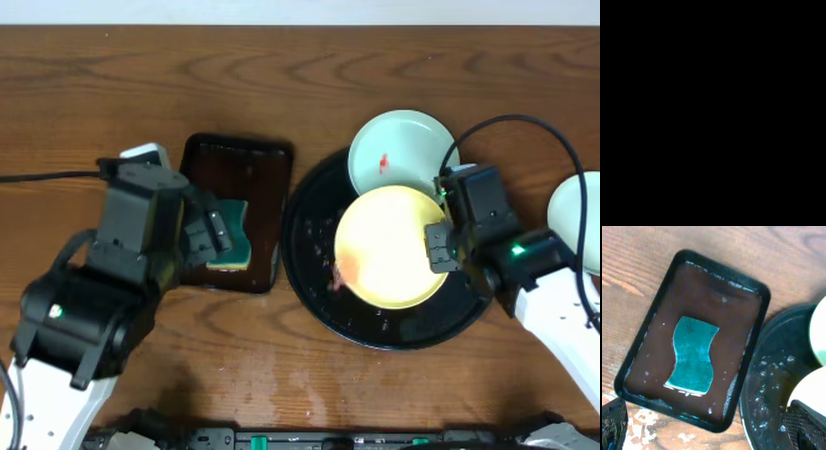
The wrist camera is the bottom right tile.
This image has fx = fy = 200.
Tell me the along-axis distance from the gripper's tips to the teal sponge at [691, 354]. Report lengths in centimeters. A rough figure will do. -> That'd be 23 cm.
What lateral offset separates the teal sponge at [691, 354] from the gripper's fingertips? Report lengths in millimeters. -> Close to 27 mm to the left.
